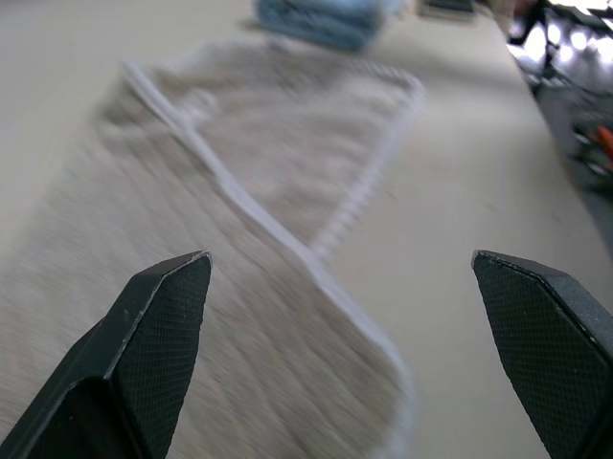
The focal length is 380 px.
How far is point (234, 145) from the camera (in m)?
0.238
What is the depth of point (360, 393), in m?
0.131
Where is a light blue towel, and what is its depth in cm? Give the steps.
Pixel: (346, 24)
Edge pixels: (263, 25), (381, 25)
Span in the image = 381 - 263 = 118 px
True span ≈ 13.4 cm
Depth = focal length × true span / span in the image = 380 × 13.4 / 118 = 43.2 cm
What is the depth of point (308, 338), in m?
0.145
